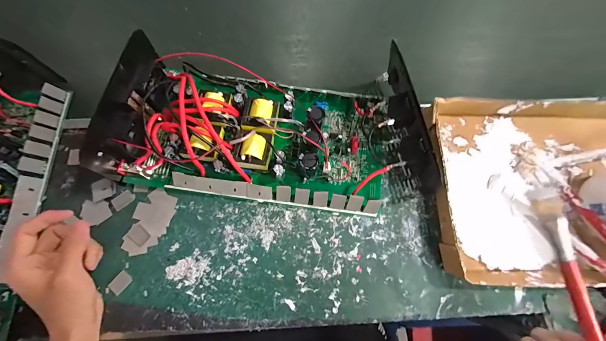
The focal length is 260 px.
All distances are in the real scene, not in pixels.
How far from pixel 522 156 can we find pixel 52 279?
0.567 m

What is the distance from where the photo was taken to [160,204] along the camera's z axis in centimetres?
34.3

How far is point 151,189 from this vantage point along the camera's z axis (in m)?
0.348

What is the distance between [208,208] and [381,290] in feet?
0.791

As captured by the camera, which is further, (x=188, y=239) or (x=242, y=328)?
(x=188, y=239)

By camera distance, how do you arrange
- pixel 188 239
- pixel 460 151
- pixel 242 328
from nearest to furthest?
pixel 242 328
pixel 188 239
pixel 460 151

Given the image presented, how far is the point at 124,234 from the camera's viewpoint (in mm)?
335

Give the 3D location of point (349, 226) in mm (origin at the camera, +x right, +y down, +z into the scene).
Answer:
(60, 72, 339)

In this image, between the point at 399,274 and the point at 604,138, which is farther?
the point at 604,138

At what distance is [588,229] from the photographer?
1.105 feet

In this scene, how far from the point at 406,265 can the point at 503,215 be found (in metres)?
0.146

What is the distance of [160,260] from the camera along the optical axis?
0.326m

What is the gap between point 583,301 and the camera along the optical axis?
202 mm

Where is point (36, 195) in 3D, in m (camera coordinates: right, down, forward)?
(-0.346, 0.032, 0.342)

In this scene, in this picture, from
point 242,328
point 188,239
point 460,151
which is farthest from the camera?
point 460,151

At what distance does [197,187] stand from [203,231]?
0.057 meters

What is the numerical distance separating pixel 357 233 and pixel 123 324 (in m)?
0.293

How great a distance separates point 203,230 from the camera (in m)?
0.336

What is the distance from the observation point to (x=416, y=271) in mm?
326

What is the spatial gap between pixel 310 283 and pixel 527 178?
32.6 cm

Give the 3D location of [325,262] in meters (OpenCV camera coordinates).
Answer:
(0.028, 0.113, 0.326)

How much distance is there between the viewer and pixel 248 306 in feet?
1.017
